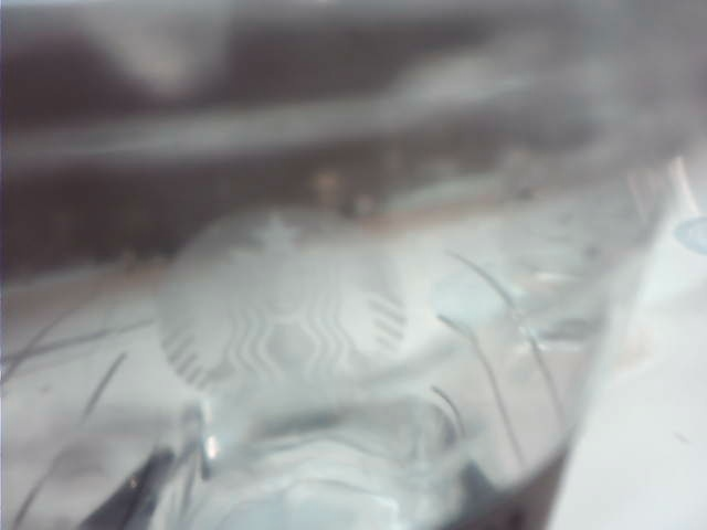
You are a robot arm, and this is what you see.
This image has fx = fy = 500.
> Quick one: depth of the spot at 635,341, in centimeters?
I'd estimate 30 cm.
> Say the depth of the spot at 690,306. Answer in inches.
Approximately 13 in.
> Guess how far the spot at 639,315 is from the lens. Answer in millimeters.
Looks like 321 mm.
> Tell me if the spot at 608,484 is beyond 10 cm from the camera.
yes
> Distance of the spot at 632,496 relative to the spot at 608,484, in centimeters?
Looks like 1 cm.
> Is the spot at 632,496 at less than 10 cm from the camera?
no
